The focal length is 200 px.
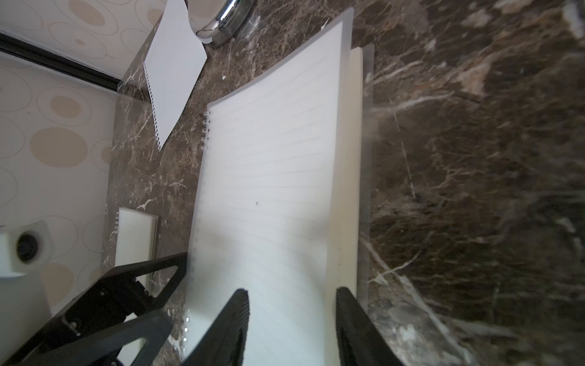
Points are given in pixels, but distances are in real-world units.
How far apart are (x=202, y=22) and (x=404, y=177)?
0.942ft

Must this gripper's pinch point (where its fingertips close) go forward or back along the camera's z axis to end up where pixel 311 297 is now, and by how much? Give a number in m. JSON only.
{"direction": "forward", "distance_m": 0.040}

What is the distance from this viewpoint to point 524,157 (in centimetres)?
8.7

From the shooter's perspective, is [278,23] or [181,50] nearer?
[278,23]

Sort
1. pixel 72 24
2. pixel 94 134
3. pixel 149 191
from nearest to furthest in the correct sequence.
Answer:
pixel 149 191 → pixel 72 24 → pixel 94 134

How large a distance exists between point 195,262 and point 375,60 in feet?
0.82

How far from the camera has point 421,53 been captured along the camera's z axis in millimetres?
116

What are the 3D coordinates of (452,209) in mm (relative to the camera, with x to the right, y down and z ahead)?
(80, 13, 101)

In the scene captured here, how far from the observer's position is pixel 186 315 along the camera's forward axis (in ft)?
0.79

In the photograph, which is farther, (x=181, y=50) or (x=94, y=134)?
(x=94, y=134)

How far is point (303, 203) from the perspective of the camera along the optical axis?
0.14 meters

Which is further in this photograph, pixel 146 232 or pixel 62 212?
pixel 62 212

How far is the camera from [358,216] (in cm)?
12.8

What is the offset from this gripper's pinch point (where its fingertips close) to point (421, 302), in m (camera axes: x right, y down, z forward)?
(0.067, 0.007, 0.010)

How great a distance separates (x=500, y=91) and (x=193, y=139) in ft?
0.96

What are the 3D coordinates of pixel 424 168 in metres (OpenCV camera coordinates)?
(0.072, -0.007, 0.110)

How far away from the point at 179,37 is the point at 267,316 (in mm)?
410

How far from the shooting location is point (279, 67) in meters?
0.18

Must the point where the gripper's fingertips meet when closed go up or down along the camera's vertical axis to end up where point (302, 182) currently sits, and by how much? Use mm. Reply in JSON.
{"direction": "up", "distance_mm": 50}

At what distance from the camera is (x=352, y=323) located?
7.2cm

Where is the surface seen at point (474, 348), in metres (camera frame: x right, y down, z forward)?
(0.082, 0.070, 0.091)

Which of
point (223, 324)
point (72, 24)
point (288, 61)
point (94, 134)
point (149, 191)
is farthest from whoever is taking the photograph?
point (94, 134)

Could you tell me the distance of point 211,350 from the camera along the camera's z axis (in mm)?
60

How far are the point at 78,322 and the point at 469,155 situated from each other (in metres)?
0.29

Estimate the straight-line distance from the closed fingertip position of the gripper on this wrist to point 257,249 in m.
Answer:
0.08

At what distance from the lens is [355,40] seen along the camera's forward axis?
14.2cm

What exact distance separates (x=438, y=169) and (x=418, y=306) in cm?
6.7
